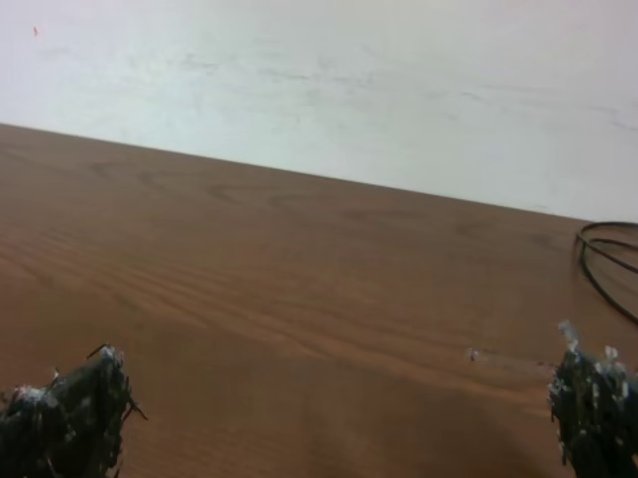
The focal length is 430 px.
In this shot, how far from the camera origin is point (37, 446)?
71mm

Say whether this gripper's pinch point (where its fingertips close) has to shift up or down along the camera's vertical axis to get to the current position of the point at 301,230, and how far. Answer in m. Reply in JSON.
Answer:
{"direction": "up", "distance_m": 0.045}

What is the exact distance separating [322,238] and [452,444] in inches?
10.64

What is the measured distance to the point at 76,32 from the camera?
2.194ft

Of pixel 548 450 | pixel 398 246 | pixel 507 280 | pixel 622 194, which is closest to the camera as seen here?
pixel 548 450

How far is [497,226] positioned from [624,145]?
176 mm

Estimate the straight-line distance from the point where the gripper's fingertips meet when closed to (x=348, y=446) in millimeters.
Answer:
203

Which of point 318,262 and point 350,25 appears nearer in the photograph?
point 318,262

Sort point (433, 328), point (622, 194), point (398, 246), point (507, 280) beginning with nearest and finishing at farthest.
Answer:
1. point (433, 328)
2. point (507, 280)
3. point (398, 246)
4. point (622, 194)

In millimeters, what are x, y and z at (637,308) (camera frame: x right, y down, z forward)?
(305, 67, 402)

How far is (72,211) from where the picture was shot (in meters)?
0.522

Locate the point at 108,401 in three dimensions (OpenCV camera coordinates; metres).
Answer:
(-0.044, 0.034, 0.090)

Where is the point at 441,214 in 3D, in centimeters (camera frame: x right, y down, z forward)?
(16.1, -3.2, 55.9)

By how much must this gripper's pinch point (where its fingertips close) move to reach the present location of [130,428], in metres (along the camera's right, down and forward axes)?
(-0.122, 0.087, 0.182)

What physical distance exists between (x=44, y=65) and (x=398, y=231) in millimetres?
647

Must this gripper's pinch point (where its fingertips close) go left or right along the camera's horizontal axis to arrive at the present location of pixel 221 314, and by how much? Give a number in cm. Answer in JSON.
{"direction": "left", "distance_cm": 8.6}

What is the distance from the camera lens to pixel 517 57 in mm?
500

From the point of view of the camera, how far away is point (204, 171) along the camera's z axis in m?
0.647

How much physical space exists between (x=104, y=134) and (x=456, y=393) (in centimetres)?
70.1

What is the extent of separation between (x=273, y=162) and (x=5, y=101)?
1.711ft

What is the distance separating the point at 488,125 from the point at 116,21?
556 mm

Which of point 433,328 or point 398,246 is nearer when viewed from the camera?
point 433,328

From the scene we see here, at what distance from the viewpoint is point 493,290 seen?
0.421 m

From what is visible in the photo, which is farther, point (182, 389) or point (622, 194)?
point (622, 194)

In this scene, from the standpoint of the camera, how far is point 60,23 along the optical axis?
2.201 ft

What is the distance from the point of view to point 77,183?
1.934ft

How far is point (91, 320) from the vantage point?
14.21 inches
